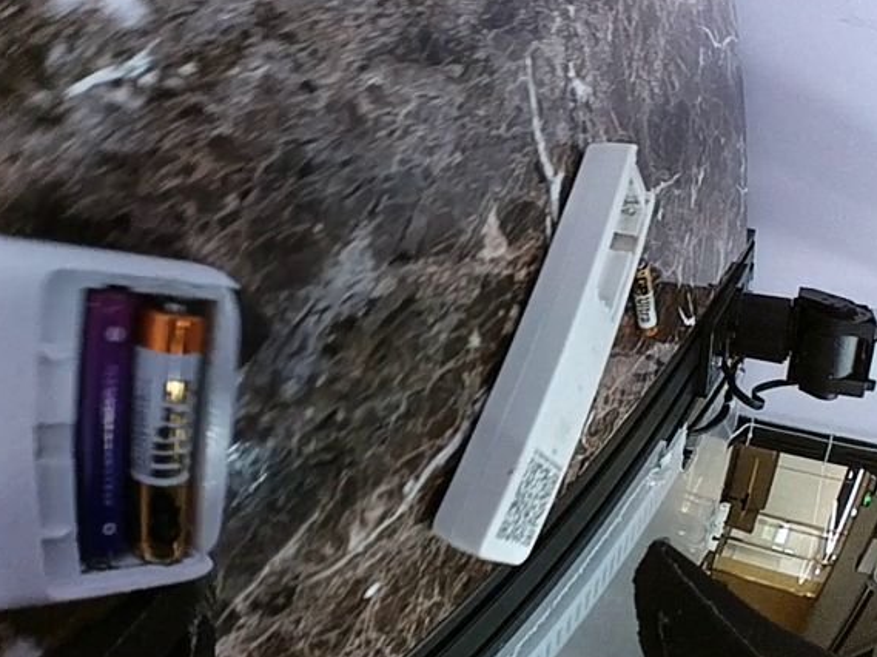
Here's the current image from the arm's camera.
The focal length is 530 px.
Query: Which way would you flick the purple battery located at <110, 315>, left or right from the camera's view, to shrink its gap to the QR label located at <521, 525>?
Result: right
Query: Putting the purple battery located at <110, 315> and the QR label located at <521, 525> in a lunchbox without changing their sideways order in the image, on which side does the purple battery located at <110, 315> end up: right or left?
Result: left
